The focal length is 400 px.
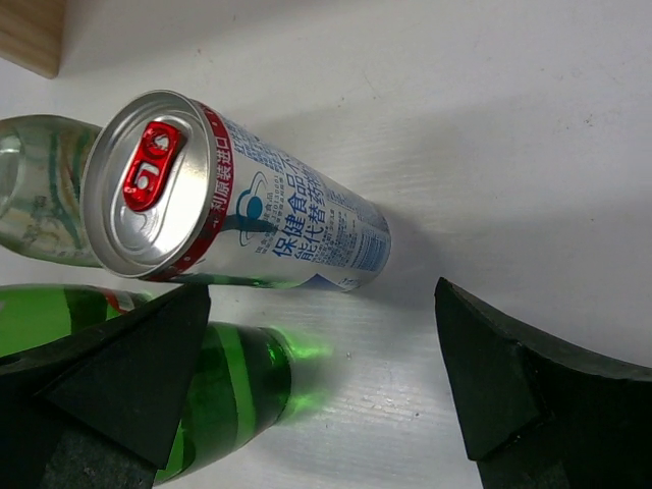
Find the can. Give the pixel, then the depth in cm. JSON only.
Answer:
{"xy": [245, 210], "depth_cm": 10.7}

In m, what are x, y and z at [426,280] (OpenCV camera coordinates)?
(0.047, 0.019, 0.203)

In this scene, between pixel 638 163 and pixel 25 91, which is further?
pixel 25 91

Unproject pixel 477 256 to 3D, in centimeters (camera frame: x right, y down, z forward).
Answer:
(6.9, 0.7, 19.4)

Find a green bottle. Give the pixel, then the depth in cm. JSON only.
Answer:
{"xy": [218, 392], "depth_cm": 17.5}

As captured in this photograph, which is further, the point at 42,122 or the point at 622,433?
the point at 42,122

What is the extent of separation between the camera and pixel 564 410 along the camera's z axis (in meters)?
0.064

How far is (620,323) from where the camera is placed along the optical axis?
0.542ft

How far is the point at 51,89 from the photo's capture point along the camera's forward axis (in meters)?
0.387

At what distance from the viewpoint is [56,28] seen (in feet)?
1.267

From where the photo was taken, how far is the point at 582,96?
0.183 metres

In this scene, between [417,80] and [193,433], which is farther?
[417,80]

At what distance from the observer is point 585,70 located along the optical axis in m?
0.184

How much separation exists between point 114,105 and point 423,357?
322 mm

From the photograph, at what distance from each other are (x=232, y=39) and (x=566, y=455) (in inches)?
12.10

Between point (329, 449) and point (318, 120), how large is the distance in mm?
189

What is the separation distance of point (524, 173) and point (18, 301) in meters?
0.268

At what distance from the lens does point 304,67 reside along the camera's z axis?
0.256 meters

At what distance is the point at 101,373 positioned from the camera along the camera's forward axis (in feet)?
0.272
